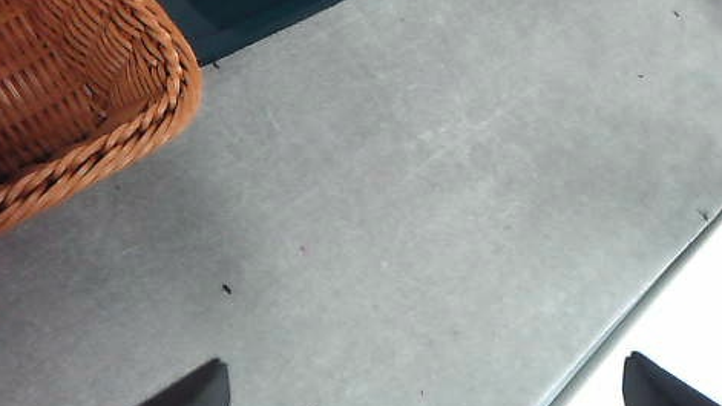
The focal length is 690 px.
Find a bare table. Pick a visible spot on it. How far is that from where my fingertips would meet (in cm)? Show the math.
Where the fingertips would meet: at (434, 375), depth ~ 12.3 cm
Bare table: at (433, 222), depth ~ 39.6 cm
Forward = object depth - fingertip depth = 39.6 - 12.3 = 27.3 cm
Right of the fingertips ~ 0.1 cm
Down from the fingertips ~ -2.1 cm
Total distance = sqrt(forward**2 + right**2 + down**2) = sqrt(27.3**2 + 0.1**2 + (-2.1)**2) = 27.4 cm
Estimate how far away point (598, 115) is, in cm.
46.8
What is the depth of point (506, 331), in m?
0.393
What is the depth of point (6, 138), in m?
0.316
